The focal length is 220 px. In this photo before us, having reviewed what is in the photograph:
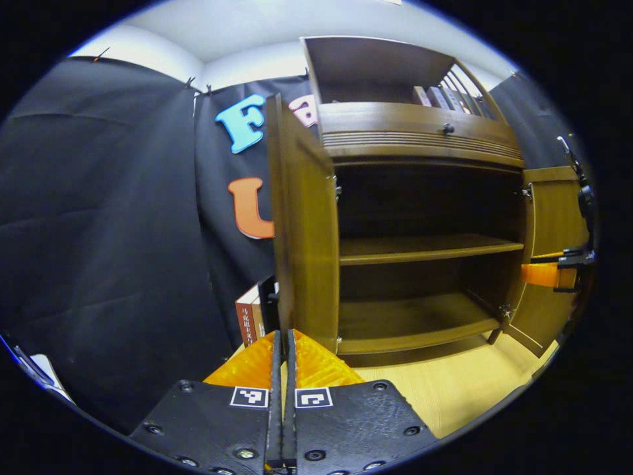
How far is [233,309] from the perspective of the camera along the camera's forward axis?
1.015 m

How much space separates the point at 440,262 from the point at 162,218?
1.125 metres

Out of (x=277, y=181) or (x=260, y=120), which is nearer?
(x=277, y=181)

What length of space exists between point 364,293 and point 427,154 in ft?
2.089

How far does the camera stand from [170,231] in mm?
660

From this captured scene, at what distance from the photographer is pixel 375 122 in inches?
14.73

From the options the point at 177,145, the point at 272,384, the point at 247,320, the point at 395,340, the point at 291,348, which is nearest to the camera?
the point at 272,384

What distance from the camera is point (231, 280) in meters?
0.977

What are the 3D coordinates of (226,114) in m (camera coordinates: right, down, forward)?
(-0.434, -0.719, 0.829)

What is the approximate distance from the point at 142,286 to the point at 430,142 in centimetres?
94.8

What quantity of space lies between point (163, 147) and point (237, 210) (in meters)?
0.468

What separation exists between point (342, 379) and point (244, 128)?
1.082m

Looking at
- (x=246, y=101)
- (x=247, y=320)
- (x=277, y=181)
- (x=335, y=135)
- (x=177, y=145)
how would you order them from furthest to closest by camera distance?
(x=246, y=101)
(x=177, y=145)
(x=247, y=320)
(x=335, y=135)
(x=277, y=181)

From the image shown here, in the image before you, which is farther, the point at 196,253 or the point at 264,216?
the point at 264,216

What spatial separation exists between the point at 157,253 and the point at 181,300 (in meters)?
0.242

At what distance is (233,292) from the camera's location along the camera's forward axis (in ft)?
3.258

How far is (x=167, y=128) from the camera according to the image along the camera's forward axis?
59.7cm

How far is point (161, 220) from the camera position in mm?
618

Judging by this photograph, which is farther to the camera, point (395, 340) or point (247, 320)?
point (395, 340)

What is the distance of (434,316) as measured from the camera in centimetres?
61.4

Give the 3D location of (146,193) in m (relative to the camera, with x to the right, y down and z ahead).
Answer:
(-0.590, -0.181, 0.546)

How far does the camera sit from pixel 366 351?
1.692 feet

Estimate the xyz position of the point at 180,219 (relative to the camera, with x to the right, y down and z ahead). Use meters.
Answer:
(-0.538, -0.085, 0.715)
